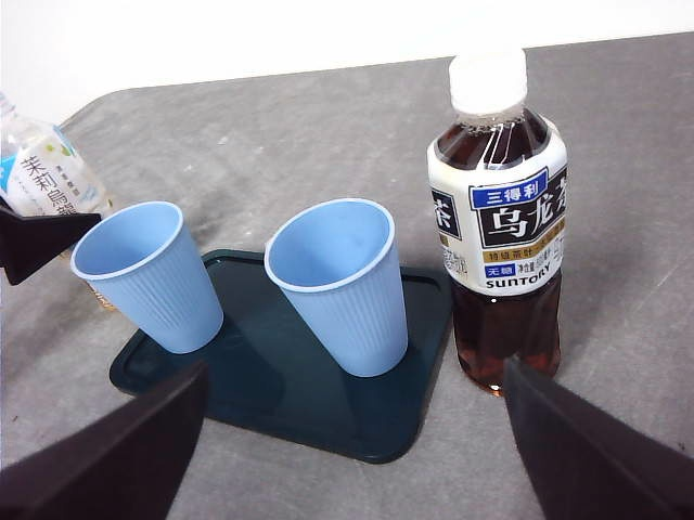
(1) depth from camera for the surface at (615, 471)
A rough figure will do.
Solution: Close to 8 cm.
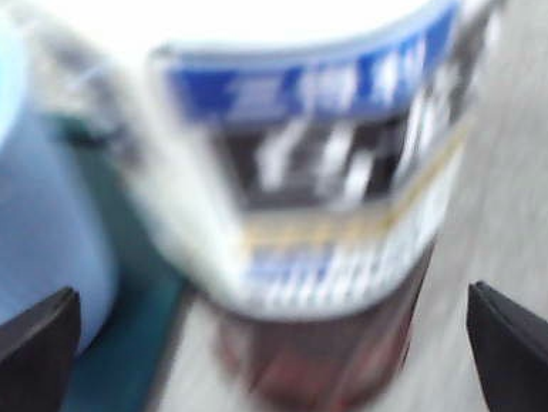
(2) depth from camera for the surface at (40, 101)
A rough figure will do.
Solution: Close to 28 cm.
